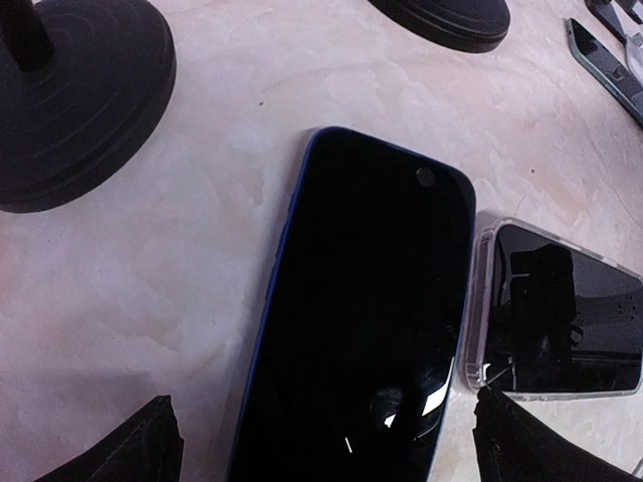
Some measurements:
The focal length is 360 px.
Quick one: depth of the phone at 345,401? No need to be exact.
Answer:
The phone at 345,401 sits about 0.11 metres away.
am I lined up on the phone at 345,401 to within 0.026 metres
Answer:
Yes.
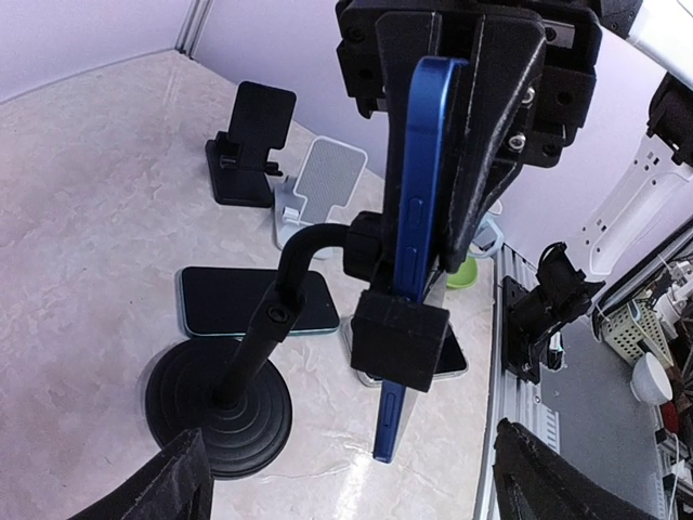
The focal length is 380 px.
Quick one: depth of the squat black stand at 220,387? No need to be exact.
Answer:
The squat black stand at 220,387 sits about 0.24 metres away.
